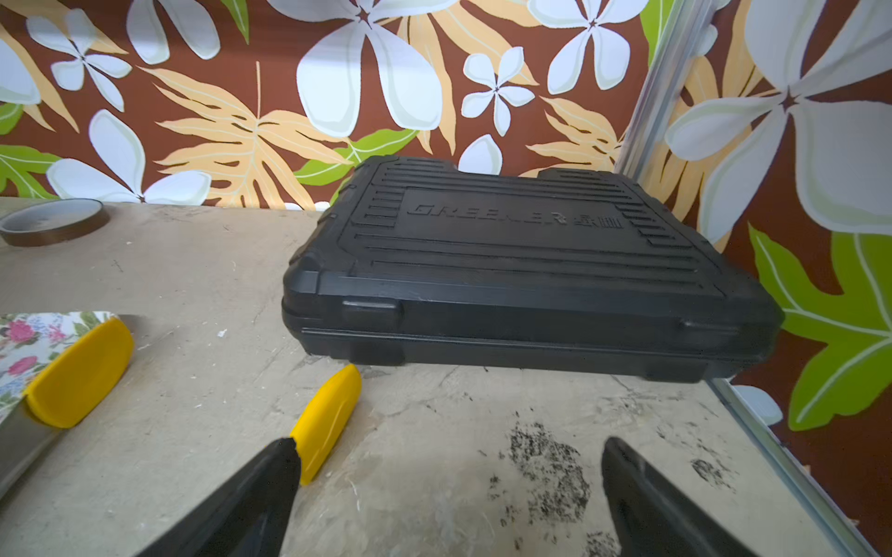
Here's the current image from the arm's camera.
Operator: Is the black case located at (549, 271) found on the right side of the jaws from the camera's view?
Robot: Yes.
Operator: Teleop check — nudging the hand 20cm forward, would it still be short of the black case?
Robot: No.
